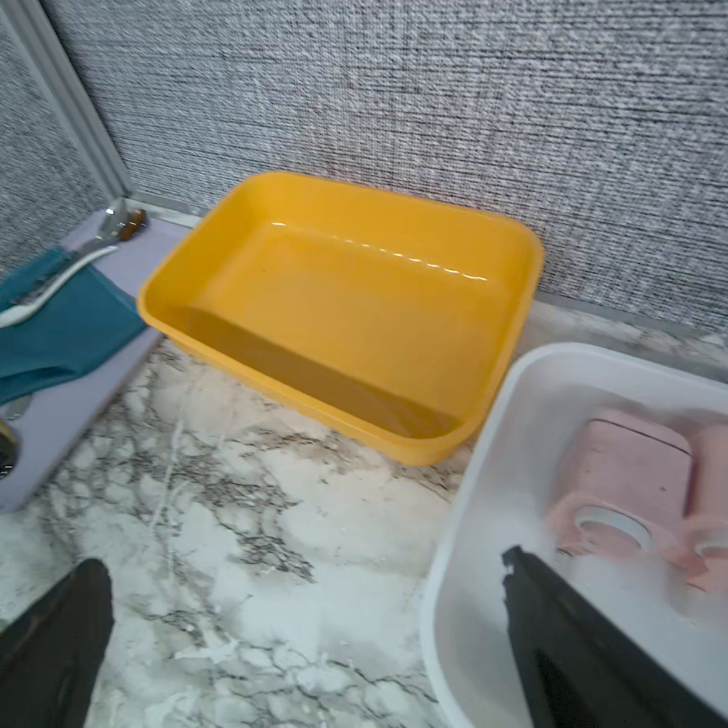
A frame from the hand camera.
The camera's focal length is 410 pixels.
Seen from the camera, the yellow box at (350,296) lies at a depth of forty-seven centimetres.
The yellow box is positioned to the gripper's right.
